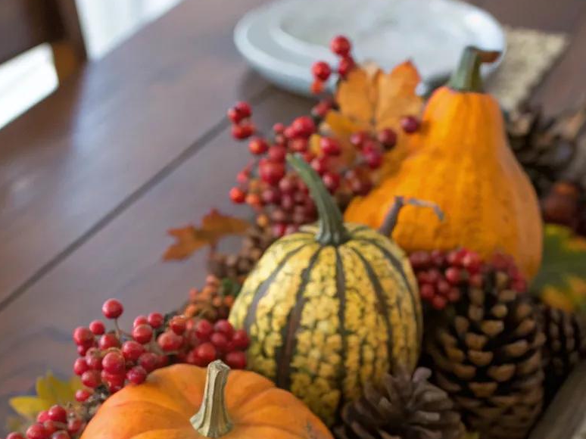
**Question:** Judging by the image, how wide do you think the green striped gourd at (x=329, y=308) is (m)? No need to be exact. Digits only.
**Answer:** 0.1

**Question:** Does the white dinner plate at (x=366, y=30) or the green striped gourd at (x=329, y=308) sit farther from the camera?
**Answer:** white dinner plate

